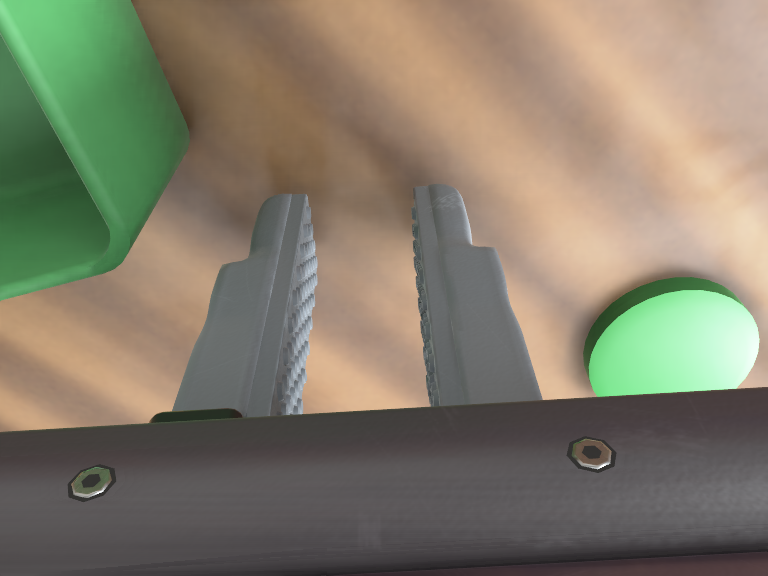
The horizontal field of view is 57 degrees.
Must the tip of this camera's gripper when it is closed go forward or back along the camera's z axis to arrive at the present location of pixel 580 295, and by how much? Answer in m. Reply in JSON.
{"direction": "forward", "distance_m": 0.019}

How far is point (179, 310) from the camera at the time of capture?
0.18m

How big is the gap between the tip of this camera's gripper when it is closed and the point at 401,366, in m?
0.05

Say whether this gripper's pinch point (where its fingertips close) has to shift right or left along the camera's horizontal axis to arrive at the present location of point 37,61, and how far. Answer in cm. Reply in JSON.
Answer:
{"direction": "left", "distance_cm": 4.4}

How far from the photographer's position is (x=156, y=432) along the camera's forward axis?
7.7cm

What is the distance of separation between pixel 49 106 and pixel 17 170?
64mm

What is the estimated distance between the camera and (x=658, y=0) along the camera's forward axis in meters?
0.14

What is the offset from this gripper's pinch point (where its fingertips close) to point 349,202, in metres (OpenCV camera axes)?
(-0.003, -0.006, 0.004)

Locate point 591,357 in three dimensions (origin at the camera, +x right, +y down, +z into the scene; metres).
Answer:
(0.054, 0.018, 0.186)

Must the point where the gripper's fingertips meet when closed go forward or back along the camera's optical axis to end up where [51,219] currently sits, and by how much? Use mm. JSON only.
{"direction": "back", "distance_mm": 22}

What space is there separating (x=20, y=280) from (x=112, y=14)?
5.1cm

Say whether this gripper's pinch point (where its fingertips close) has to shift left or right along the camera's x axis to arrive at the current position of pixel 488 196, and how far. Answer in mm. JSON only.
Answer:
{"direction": "right", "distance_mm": 29}

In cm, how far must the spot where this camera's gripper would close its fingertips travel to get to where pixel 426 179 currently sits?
1.9

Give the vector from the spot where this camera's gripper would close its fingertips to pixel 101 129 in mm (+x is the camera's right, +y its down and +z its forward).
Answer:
(-41, -12, -49)

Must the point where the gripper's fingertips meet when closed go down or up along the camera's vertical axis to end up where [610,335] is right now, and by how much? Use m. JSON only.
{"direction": "down", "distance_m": 0.026}

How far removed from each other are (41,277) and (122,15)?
0.170 ft

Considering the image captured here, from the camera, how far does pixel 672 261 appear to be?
177mm

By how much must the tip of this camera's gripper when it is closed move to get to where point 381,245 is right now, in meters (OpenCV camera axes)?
(0.004, 0.003, 0.011)

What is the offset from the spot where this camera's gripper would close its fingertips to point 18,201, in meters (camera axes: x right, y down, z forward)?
(-0.076, -0.005, -0.006)

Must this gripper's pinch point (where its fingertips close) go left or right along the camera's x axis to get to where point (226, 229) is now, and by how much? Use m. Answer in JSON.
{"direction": "left", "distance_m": 0.033}
